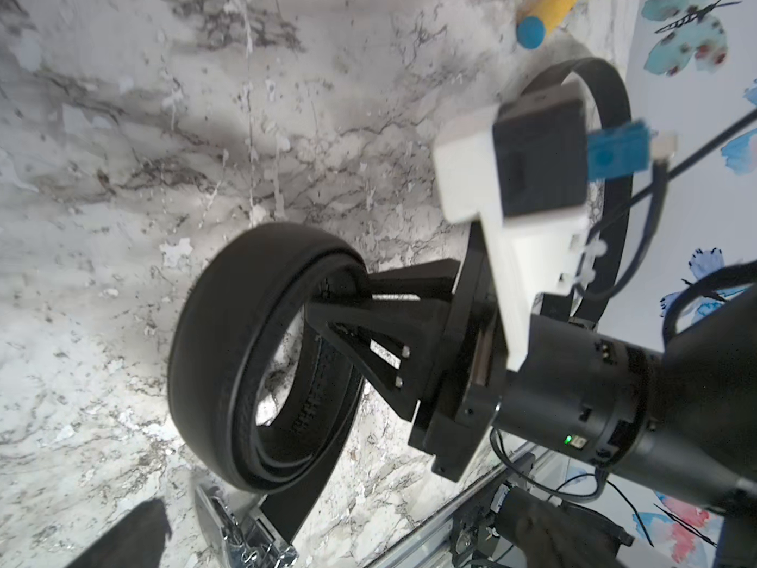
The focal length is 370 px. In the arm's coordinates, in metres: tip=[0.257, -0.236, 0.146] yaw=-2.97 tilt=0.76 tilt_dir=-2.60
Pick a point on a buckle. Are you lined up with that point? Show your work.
Buckle: at (248, 548)
Spot straight below the gripper: (248, 436)
Error right in the picture ≈ 0.024 m
Error up in the picture ≈ -0.105 m
Picture right, in the arm's axes = (cos(yaw), sin(yaw)) = (cos(-2.97), sin(-2.97)) = (-0.985, -0.171)
Picture up, in the arm's axes = (-sin(yaw), cos(yaw)) = (0.171, -0.985)
Move = error right * picture right + error up * picture up = 0.024 * (-0.985, -0.171) + (-0.105) * (0.171, -0.985) = (-0.042, 0.099) m
Target = tip + move = (0.257, -0.236) + (-0.042, 0.099) = (0.215, -0.137) m
Distance to move = sqrt((-0.042)^2 + 0.099^2) = 0.108 m
Lined up (within 0.02 m)? 0.108 >= 0.02, so no
